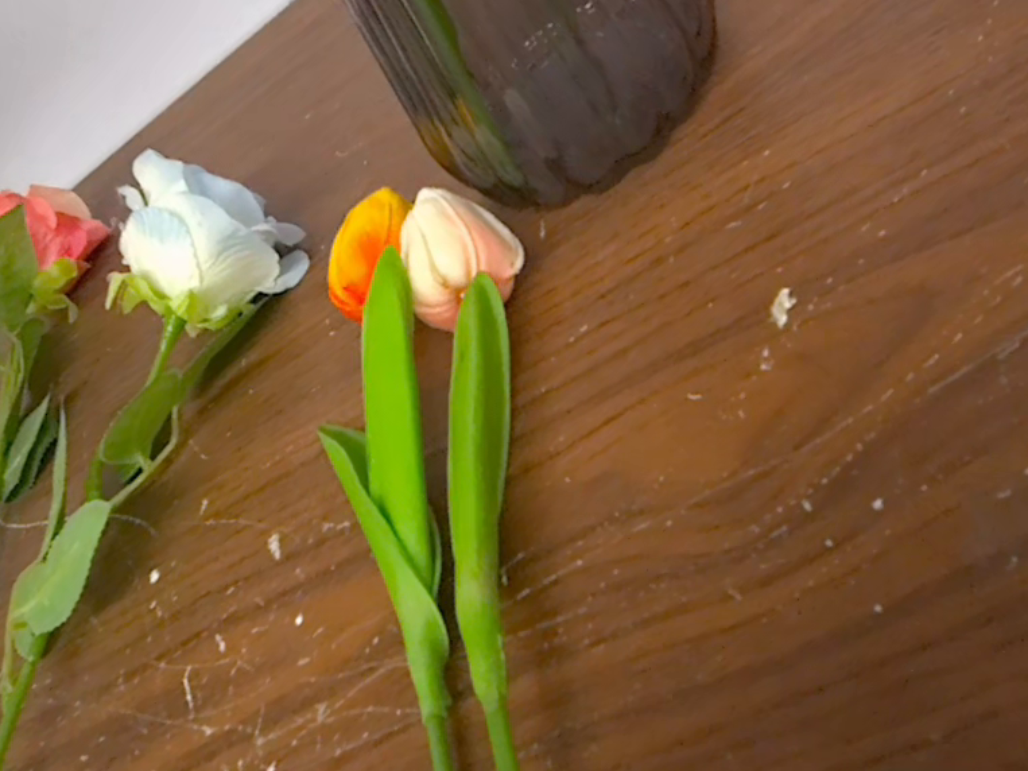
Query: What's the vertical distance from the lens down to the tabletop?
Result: About 0.19 meters.
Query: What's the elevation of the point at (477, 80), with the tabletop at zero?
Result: About 0.06 meters.
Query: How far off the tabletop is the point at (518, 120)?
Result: About 0.04 meters.
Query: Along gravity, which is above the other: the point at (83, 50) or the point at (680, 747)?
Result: The point at (83, 50).
